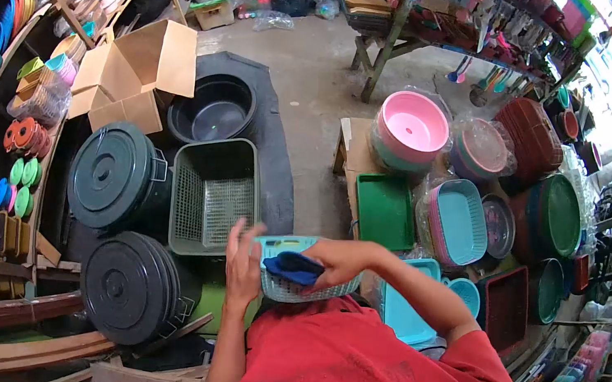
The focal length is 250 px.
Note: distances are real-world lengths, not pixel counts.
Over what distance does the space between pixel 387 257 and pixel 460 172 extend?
82.9 centimetres

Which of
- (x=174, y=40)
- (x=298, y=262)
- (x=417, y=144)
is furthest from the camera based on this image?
(x=174, y=40)

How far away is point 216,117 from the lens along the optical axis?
155.2cm

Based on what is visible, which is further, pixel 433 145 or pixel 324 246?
pixel 433 145

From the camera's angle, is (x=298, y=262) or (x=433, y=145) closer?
(x=298, y=262)

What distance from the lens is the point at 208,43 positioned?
205.2cm

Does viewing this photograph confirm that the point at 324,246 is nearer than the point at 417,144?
Yes

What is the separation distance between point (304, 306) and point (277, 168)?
1.241 meters

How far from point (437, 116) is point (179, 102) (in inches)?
54.56

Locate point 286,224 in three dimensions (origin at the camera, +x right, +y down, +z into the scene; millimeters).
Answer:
(-116, 202, 1522)

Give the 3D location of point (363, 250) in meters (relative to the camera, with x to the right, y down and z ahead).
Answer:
(0.091, 0.093, 0.385)

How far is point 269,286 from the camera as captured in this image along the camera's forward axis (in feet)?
1.425

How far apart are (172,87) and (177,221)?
0.769 m

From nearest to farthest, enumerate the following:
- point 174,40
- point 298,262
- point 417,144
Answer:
point 298,262, point 417,144, point 174,40

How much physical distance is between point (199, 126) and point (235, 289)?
4.438 feet

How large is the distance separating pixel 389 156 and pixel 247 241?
72.3cm

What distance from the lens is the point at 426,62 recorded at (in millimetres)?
2428

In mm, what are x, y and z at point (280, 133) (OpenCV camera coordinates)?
(-180, -410, 1771)

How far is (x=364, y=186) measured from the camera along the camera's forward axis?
4.109 ft

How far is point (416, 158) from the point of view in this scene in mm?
973

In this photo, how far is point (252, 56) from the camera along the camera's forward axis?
1.965m

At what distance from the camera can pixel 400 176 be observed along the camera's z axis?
3.716ft

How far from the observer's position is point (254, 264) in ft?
1.420
